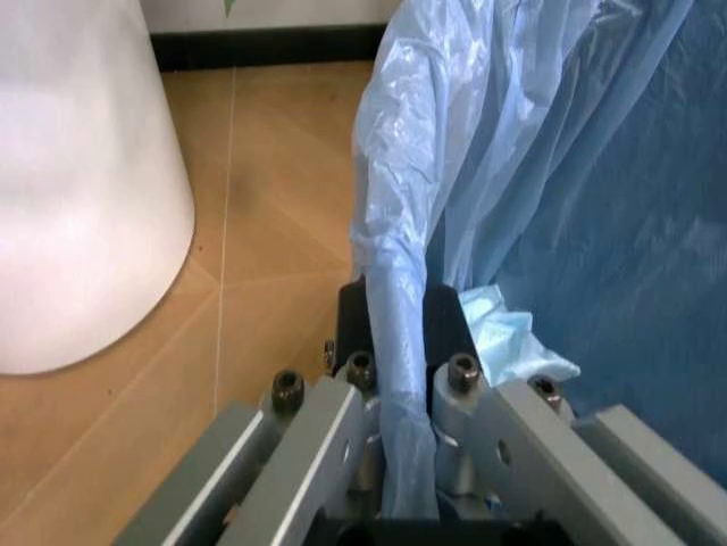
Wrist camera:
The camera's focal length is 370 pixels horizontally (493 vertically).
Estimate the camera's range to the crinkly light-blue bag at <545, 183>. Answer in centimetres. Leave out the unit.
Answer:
20.7
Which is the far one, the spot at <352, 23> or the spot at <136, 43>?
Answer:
spot at <352, 23>
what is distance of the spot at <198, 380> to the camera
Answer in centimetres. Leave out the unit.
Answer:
47.1
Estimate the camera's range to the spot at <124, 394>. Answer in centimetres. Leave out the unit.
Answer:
45.6
